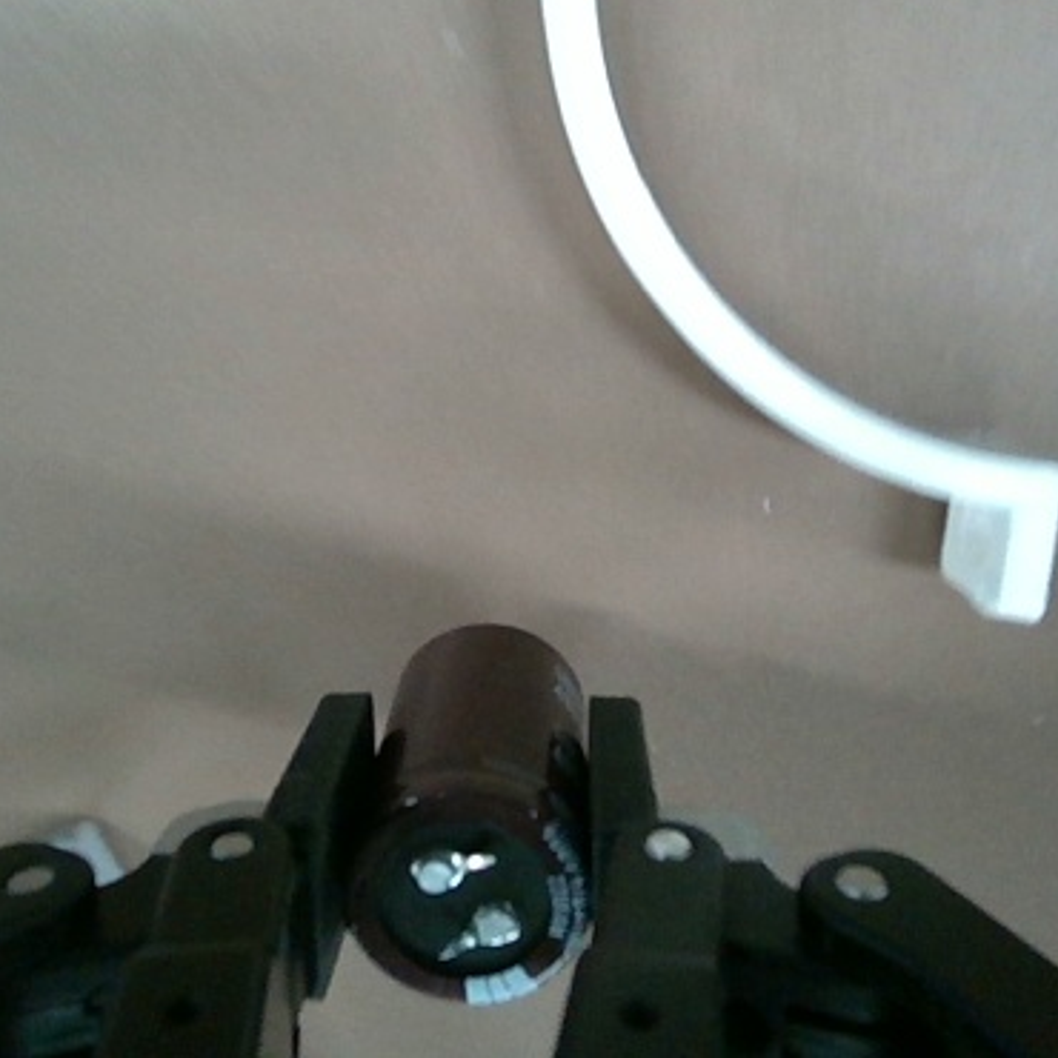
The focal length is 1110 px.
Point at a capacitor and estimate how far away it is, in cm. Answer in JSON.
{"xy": [470, 879], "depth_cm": 12.8}
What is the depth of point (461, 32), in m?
0.175
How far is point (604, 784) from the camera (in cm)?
13.6
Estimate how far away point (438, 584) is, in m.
0.195
